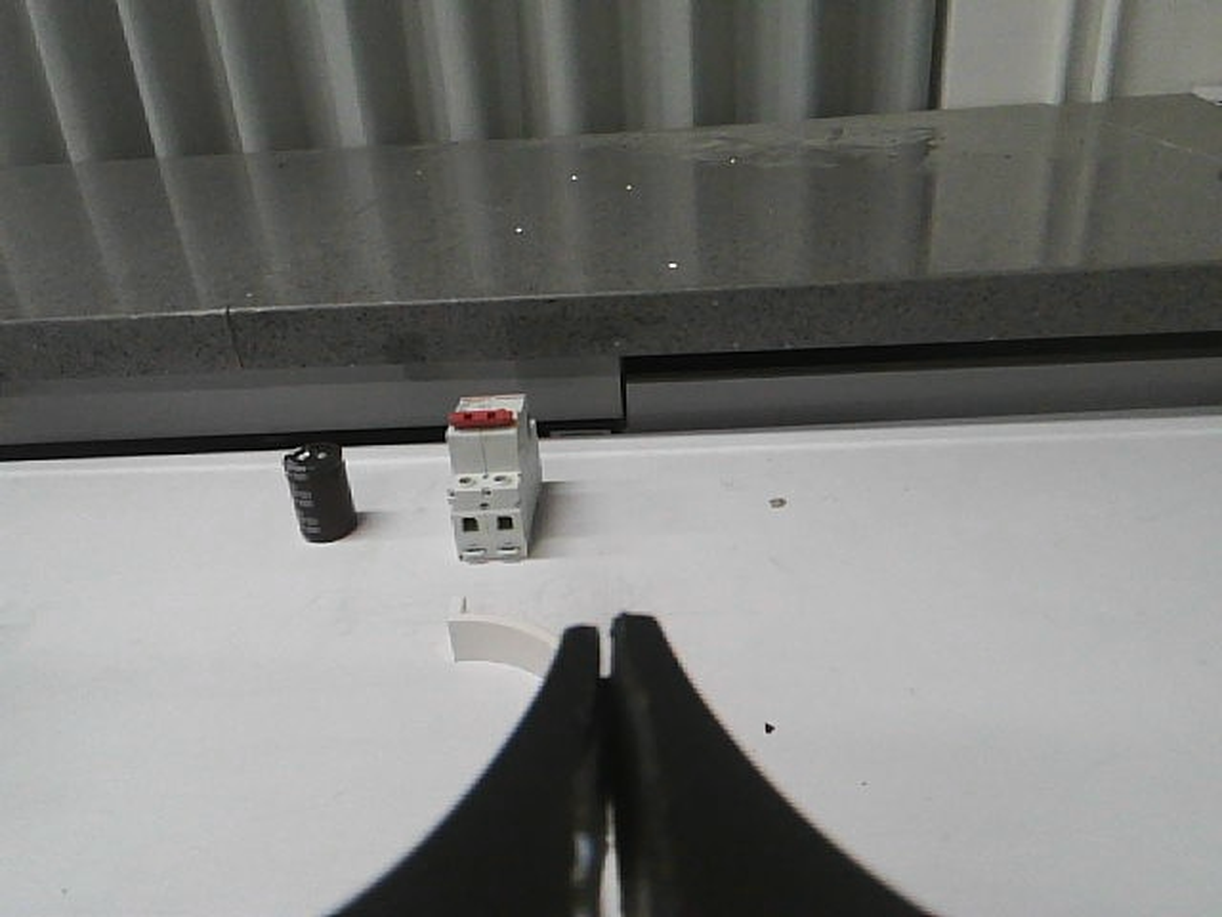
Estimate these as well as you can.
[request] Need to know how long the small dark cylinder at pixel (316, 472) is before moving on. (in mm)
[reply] approximately 51 millimeters
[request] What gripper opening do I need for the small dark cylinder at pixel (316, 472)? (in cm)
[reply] approximately 2.8 centimeters
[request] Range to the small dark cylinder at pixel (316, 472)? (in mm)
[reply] approximately 479 millimeters
